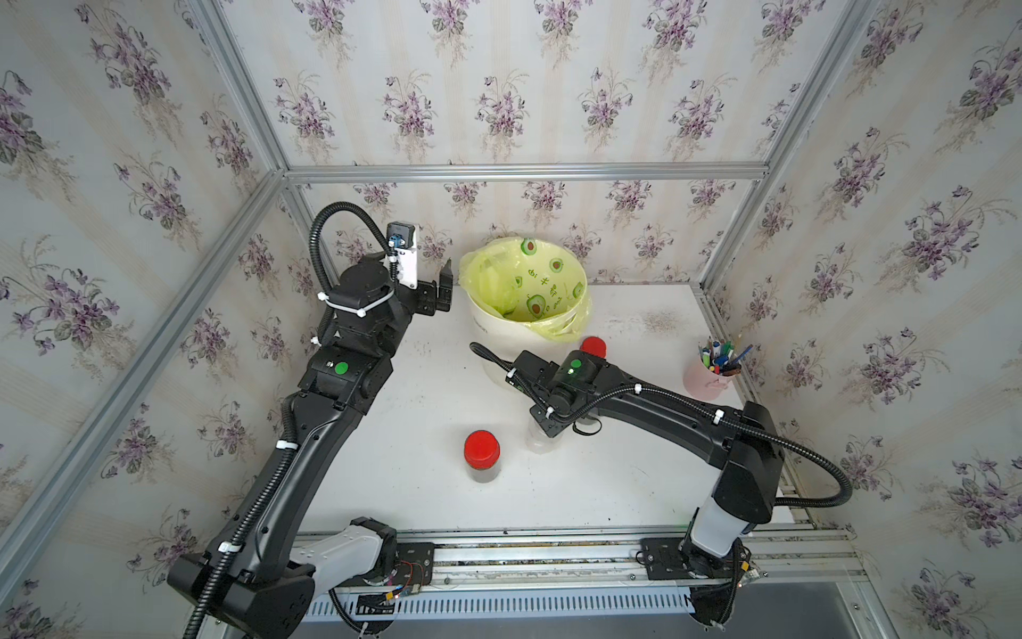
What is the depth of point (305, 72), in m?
0.812
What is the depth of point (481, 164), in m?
0.972
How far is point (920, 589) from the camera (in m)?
0.650
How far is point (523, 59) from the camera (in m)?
0.822
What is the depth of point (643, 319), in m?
1.160
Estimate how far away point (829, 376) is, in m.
0.835
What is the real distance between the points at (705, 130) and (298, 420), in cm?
102.4
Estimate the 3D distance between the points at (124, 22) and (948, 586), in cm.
153.0
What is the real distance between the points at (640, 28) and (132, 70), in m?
0.884
